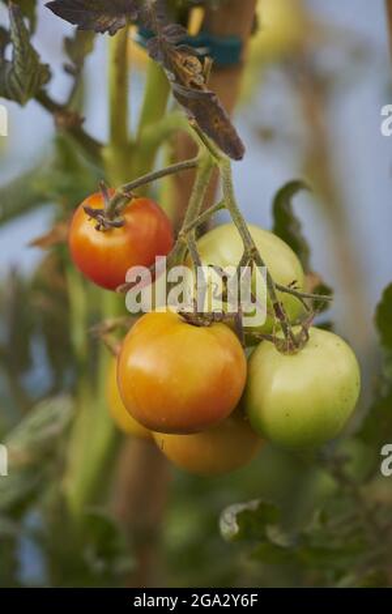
Q: Edge to edge, how wide is the tomato cluster @ (211, 357)?
A: 15.6 centimeters
Q: What width must the gripper clear to close on the red tomato @ (180, 374)?
A: 5.9 centimeters
Q: Looking at this picture, how long is the tomato stem @ (254, 251)?
A: 9.3 centimeters
Q: Determine whether the green tomato @ (302, 391) is narrower than 10 centimeters. True or false?
A: true
